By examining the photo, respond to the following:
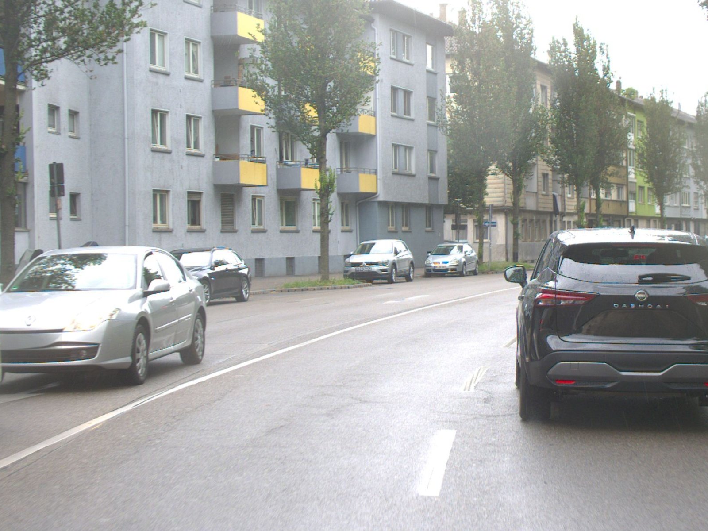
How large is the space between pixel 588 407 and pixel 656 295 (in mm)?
982

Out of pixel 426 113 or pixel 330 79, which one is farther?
pixel 426 113

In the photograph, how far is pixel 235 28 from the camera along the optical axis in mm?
55686

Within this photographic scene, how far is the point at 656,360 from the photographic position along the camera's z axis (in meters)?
11.2

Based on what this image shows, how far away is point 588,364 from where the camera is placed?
1133 centimetres

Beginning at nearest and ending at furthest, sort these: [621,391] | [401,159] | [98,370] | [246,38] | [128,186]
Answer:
[621,391] < [98,370] < [128,186] < [246,38] < [401,159]

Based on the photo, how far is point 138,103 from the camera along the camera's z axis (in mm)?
50362

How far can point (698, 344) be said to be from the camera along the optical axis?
11.2 m

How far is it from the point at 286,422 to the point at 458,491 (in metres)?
3.60

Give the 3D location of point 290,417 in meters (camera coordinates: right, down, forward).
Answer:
(-0.55, 1.31, 13.10)

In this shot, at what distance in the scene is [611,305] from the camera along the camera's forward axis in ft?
37.1

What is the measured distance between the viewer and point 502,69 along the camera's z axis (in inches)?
2842

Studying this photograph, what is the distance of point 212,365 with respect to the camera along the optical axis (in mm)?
18331

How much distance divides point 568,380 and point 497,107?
59.9 meters

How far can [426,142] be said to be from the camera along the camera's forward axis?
74344 millimetres

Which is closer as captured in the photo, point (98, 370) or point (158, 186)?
point (98, 370)

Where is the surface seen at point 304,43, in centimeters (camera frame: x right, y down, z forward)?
(-166, -743, 5111)

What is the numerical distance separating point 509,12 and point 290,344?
58.5 m

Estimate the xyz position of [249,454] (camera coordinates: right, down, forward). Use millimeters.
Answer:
(-747, 1340, 10836)

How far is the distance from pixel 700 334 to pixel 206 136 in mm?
44350

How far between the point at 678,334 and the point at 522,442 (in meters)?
1.43

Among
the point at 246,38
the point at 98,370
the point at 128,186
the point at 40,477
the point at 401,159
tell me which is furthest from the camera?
the point at 401,159
